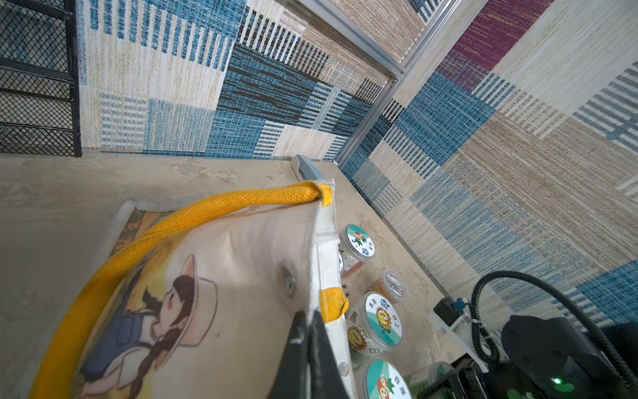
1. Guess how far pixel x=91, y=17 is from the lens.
~12.3 inches
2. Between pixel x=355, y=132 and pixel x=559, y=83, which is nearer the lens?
pixel x=559, y=83
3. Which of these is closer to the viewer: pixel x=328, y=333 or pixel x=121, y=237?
pixel x=328, y=333
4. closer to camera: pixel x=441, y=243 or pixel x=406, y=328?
pixel x=406, y=328
